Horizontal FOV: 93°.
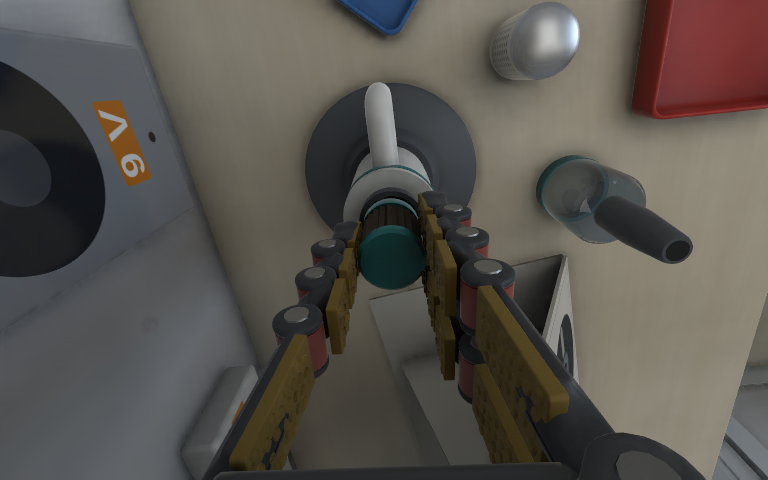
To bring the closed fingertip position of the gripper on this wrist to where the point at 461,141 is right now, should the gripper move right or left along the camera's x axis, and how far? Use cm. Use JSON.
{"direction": "right", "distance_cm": 5.9}

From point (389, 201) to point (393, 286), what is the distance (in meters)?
0.048

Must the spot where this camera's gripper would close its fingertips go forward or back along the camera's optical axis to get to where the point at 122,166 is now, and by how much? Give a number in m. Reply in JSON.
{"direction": "forward", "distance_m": 0.039}

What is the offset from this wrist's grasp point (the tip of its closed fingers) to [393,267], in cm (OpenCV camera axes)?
(0.1, 0.6, -0.9)

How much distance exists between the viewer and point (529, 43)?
0.758 feet

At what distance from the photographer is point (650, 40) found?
0.263 meters

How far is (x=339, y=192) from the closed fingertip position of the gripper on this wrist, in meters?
0.151

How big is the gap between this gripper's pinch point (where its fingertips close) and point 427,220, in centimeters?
3.0

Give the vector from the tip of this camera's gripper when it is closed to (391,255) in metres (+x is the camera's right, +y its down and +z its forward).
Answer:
(0.000, 0.001, -0.012)

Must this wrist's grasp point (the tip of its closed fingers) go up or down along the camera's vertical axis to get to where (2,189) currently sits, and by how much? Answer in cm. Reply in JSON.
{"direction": "up", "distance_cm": 2.6}

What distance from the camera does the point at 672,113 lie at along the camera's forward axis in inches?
10.77

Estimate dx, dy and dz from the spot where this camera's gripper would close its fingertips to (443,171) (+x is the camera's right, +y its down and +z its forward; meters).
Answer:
(0.045, -0.061, 0.130)

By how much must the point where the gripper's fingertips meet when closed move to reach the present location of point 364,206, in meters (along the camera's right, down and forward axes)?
(-0.014, -0.024, 0.033)

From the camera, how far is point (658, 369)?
401 mm

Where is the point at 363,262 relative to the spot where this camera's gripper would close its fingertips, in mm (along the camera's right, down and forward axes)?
(-12, 4, -10)

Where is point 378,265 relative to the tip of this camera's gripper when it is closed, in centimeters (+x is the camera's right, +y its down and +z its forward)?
(-0.6, 0.5, -1.0)

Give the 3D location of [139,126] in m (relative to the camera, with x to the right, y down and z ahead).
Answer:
(-0.150, -0.070, 0.226)

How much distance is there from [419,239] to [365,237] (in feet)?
0.076

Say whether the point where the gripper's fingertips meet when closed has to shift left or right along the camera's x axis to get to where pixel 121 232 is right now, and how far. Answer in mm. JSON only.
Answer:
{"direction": "left", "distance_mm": 146}
